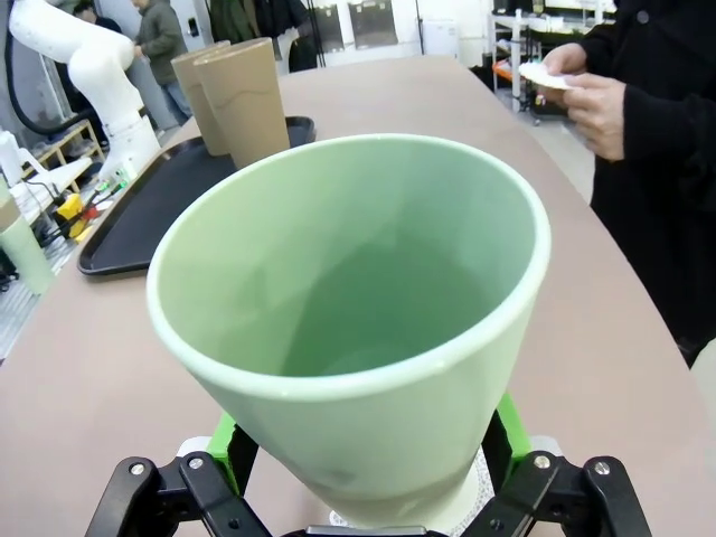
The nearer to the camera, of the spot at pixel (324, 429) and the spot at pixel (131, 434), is the spot at pixel (324, 429).
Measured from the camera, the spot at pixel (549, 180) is 375 mm away.
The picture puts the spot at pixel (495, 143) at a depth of 451 mm.
